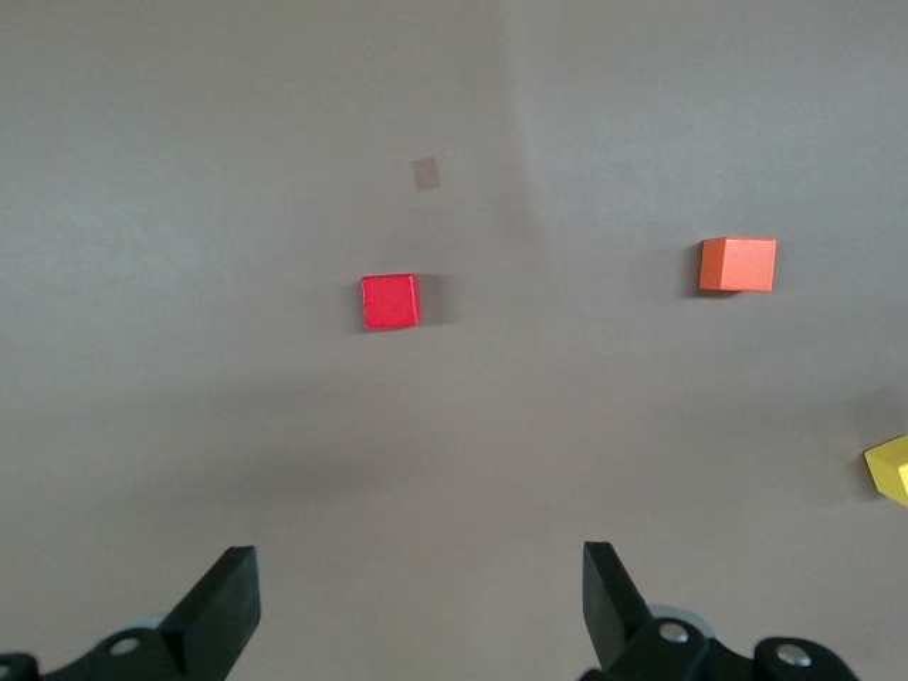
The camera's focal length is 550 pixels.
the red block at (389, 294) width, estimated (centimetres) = 5.2
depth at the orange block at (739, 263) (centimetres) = 50.6
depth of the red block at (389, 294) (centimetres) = 51.5
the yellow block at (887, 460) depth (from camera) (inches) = 21.8
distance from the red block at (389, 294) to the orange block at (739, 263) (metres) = 0.326
